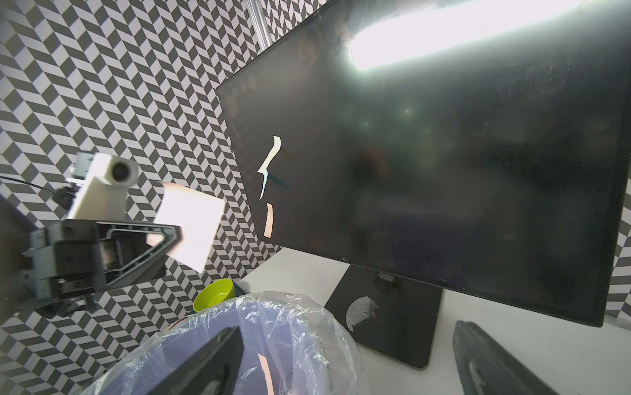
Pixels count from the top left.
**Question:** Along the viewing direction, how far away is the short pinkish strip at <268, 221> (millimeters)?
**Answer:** 514mm.

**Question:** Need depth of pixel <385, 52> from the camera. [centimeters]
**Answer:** 24.8cm.

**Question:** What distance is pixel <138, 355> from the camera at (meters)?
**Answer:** 0.222m.

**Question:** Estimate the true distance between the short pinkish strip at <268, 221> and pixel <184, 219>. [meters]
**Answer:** 0.264m.

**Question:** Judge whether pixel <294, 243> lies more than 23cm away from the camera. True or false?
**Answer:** True.

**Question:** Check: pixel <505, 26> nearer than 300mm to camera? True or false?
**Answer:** True.

